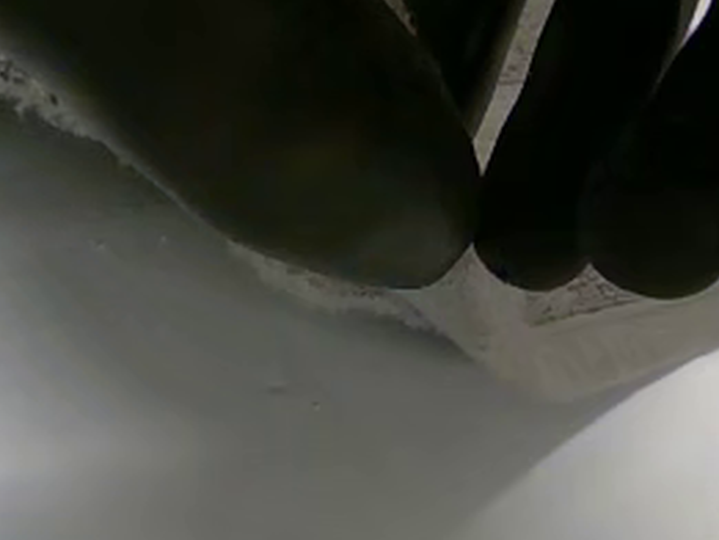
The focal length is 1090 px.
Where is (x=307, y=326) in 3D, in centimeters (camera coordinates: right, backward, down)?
(-1.0, -22.2, 1.2)

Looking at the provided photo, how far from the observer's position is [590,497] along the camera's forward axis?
226 millimetres

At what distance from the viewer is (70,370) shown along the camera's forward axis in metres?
0.187

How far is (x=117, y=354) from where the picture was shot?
0.194 m

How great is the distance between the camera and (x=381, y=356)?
22.7 centimetres

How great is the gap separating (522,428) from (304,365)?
5.1 centimetres

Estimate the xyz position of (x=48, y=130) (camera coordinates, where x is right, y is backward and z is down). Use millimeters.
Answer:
(-59, -224, -26)

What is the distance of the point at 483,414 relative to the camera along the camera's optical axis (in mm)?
229

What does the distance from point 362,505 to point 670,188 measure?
0.339 feet

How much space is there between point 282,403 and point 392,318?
41mm

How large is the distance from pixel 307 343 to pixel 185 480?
4.6 cm

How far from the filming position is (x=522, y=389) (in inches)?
9.45

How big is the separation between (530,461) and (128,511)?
8.8 cm

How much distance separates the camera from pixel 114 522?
17.1 centimetres

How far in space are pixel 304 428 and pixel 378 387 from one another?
23mm

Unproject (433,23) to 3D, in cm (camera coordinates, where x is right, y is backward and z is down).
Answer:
(1.0, -14.9, -3.3)

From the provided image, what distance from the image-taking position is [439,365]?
0.234 m

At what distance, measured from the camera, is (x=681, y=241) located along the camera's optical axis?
0.113 metres
